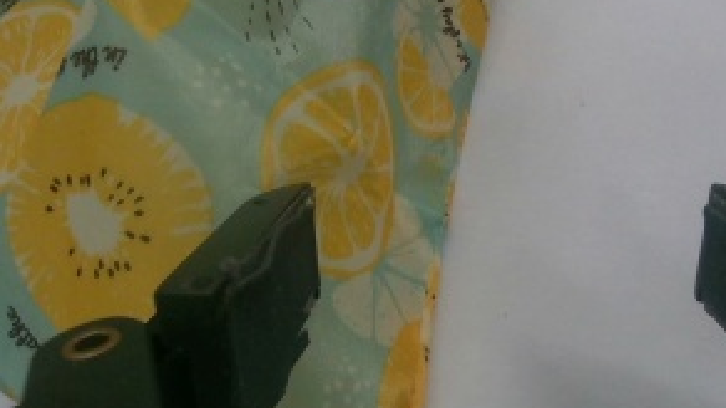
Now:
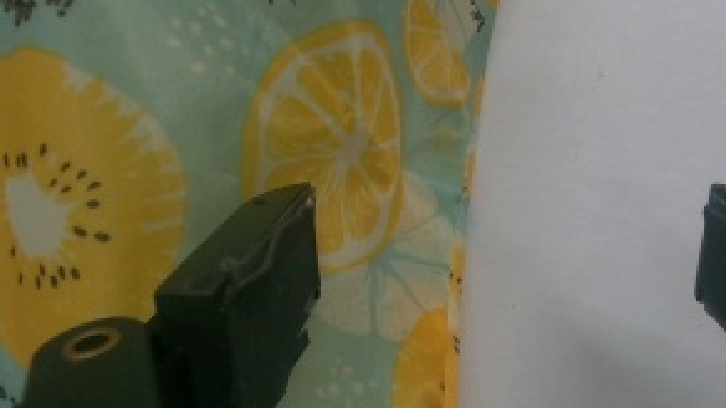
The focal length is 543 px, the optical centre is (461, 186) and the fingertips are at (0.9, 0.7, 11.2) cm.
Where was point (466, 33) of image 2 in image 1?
[452, 73]
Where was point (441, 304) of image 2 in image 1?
[417, 317]
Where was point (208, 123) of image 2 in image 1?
[227, 147]
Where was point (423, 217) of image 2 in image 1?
[410, 237]
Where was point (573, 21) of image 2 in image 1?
[554, 57]
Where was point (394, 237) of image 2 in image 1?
[386, 252]
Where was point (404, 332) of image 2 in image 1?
[391, 338]
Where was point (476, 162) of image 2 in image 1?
[456, 189]
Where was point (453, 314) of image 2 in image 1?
[426, 326]
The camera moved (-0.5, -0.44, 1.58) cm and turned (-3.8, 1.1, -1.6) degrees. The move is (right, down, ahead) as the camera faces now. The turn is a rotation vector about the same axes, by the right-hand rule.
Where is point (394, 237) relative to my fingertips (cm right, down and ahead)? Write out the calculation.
Same point in image 1: (386, 252)
Lens distortion: small
With the camera's turn undone = (386, 252) rotated by (3.8, -1.1, 1.6) degrees = (374, 214)
Shift in y = 214 - 237 = -23 px
Pixels from centre = 214 - 186 = 28 px
Depth = (focal length * move down - pixels from centre * move ahead) / shift = (543 * (-0.44) - 28 * 1.58) / (-23) = (-238.92 - 44.24) / (-23) = -283.16 / (-23) = 12.3 cm
Right of the camera = (x - centre x) * depth / focal length = (394 - 461) * 12.3 / 543 = -1.5 cm
Down from the camera = (y - centre y) * depth / focal length = (237 - 186) * 12.3 / 543 = 1.2 cm
Offset = (right, down, depth) - fingertips = (-1.5, 1.2, 12.3) - (0.9, 0.7, 11.2) = (-2.4, 0.5, 1.1) cm
Between the fingers? maybe
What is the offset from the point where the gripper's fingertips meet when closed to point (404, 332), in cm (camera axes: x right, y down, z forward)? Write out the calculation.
Same point in image 1: (391, 338)
Lens distortion: small
With the camera's turn undone = (391, 338) rotated by (3.8, -1.1, 1.6) degrees = (378, 298)
Shift in y = 298 - 332 = -34 px
Pixels from centre = 298 - 186 = 112 px
Depth = (focal length * move down - pixels from centre * move ahead) / shift = (543 * (-0.44) - 112 * 1.58) / (-34) = (-238.92 - 176.96) / (-34) = -415.88 / (-34) = 12.2 cm
Right of the camera = (x - centre x) * depth / focal length = (404 - 461) * 12.2 / 543 = -1.3 cm
Down from the camera = (y - centre y) * depth / focal length = (332 - 186) * 12.2 / 543 = 3.3 cm
Offset = (right, down, depth) - fingertips = (-1.3, 3.3, 12.2) - (0.9, 0.7, 11.2) = (-2.2, 2.6, 1.0) cm
Between the fingers? no
